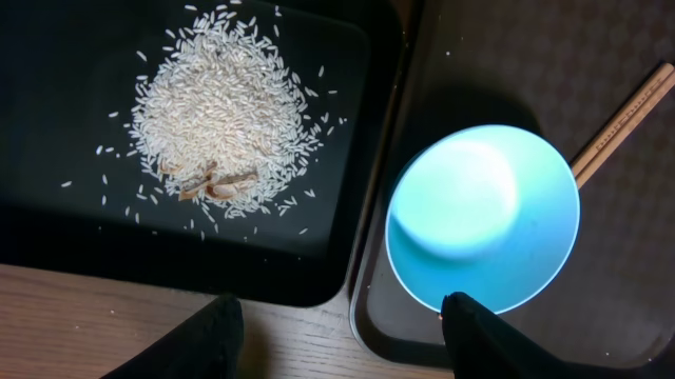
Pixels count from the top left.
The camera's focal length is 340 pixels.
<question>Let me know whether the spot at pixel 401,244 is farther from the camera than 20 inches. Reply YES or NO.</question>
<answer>NO</answer>
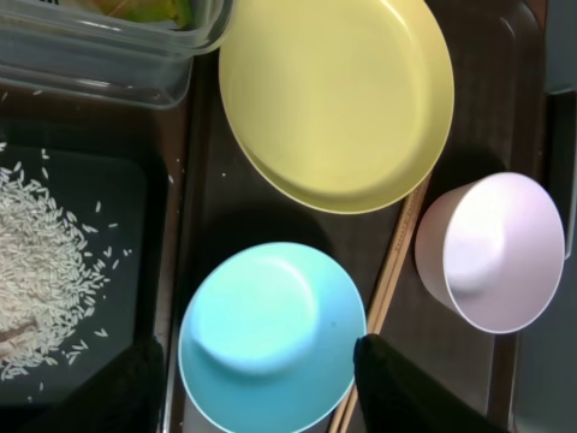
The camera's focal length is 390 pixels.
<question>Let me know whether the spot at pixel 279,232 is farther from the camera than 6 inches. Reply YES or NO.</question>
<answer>YES</answer>
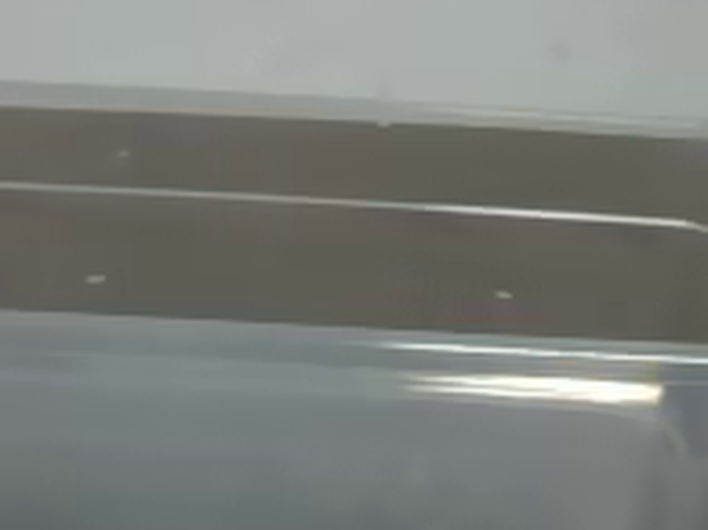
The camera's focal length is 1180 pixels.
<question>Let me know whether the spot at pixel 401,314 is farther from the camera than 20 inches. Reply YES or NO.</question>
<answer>NO</answer>
